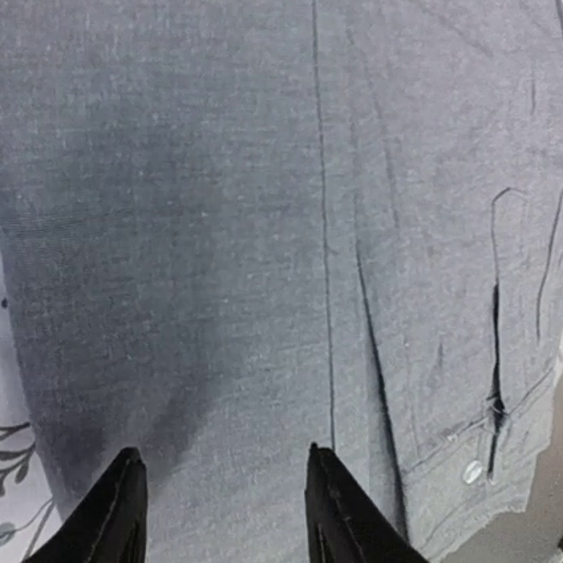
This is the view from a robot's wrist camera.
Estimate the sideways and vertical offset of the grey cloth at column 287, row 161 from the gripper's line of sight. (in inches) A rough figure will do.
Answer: right by 1, up by 2
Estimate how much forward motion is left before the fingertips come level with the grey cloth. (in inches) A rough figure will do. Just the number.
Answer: 2
